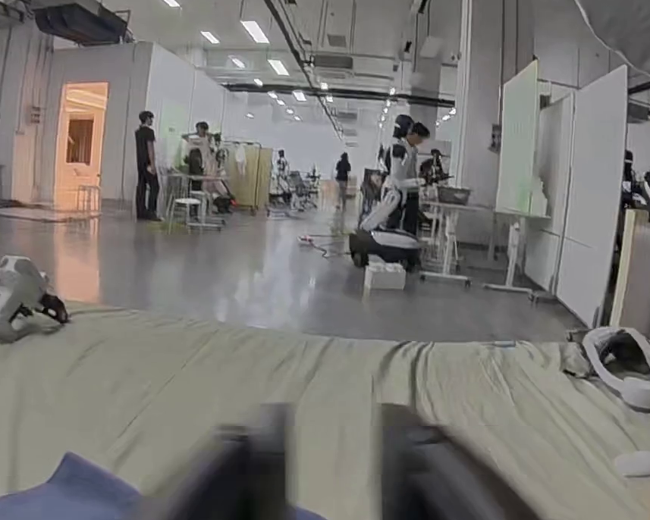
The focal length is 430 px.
Which is farther away in this picture, the spot at pixel (x=125, y=255) or the spot at pixel (x=149, y=166)? The spot at pixel (x=149, y=166)
Hey, which is nearer the camera, the spot at pixel (x=618, y=214) or the spot at pixel (x=167, y=287)? The spot at pixel (x=618, y=214)
What is the direct line distance between the spot at pixel (x=566, y=261) and the spot at pixel (x=125, y=255), in metres? 4.14 metres
How far off is the spot at pixel (x=400, y=9) from whoever took this picture, in metres? 6.85 metres
